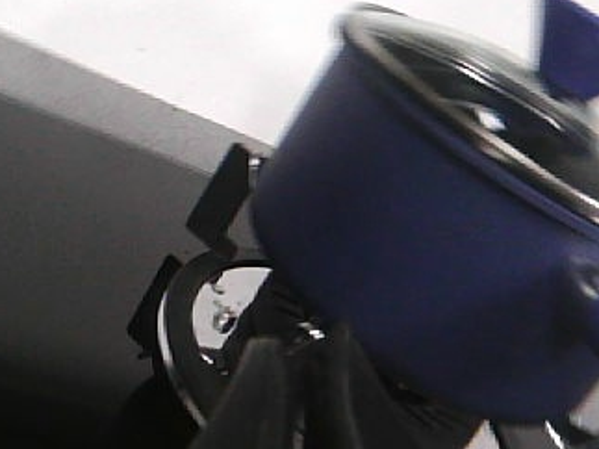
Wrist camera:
<question>Under 26 cm from my fingertips to the pot at pixel x=451, y=240? Reply YES or NO.</question>
<answer>YES</answer>
